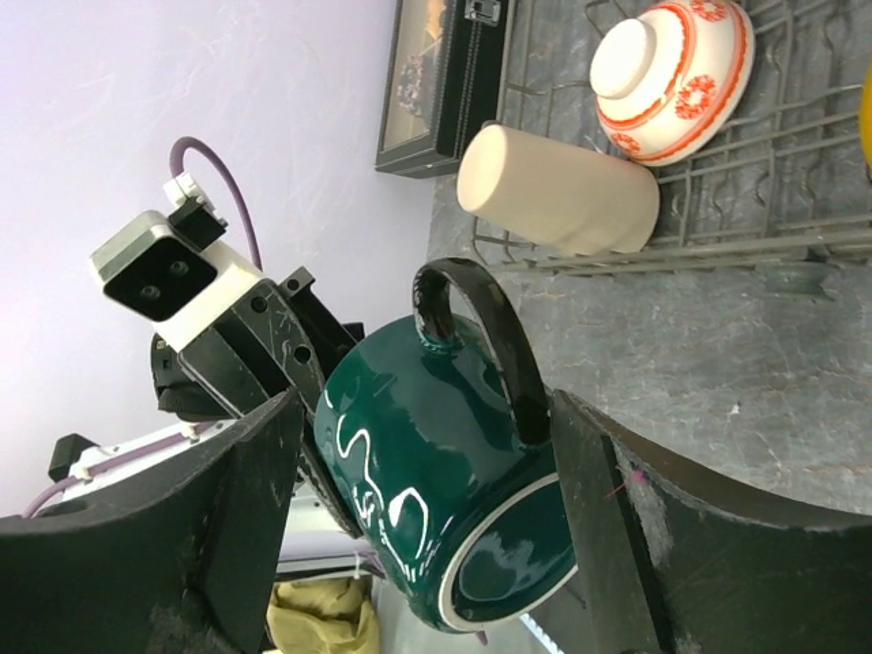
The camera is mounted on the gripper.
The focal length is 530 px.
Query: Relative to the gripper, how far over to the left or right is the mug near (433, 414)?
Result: 0.2 cm right.
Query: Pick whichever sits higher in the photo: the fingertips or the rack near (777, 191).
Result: The rack near (777, 191).
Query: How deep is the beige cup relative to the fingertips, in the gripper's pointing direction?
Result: 21.7 cm.
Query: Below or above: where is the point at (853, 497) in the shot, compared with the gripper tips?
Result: Below.
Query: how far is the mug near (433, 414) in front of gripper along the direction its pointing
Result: 0.7 cm.
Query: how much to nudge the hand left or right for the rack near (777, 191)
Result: 21.2 cm right.
